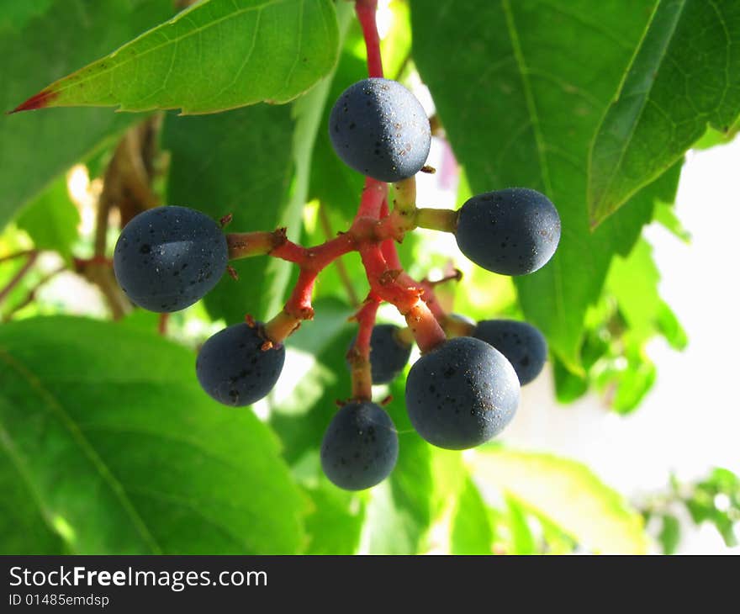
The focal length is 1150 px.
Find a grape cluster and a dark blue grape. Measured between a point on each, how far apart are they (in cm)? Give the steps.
Grape cluster: pixel (441, 374), depth ~ 7.4 cm
Dark blue grape: pixel (462, 394), depth ~ 7.3 cm
Gap across the image ~ 0.2 cm
Depth gap = 7.4 - 7.3 = 0.1 cm
Distance = sqrt(gap across the image**2 + depth gap**2) = sqrt(0.2**2 + 0.1**2) = 0.2 cm
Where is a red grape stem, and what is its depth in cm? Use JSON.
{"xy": [363, 350], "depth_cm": 8.4}
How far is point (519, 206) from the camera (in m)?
0.073
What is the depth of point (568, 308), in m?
0.104
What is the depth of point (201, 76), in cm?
7.6
